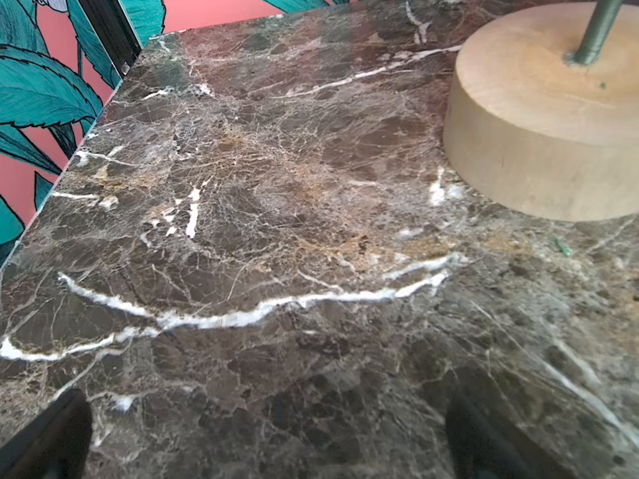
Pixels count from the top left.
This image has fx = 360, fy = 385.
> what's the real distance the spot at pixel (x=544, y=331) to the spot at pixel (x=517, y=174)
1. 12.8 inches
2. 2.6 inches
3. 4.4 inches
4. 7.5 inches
2
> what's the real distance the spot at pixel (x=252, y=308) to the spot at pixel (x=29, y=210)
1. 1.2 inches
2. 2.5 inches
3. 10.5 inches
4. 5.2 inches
3
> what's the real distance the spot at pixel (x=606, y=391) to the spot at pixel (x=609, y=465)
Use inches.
0.9 inches
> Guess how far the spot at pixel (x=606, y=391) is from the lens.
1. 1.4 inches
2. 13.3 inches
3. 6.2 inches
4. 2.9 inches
3
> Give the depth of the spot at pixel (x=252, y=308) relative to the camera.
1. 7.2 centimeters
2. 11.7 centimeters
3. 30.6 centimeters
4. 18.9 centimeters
4
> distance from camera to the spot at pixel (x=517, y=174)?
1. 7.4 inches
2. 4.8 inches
1
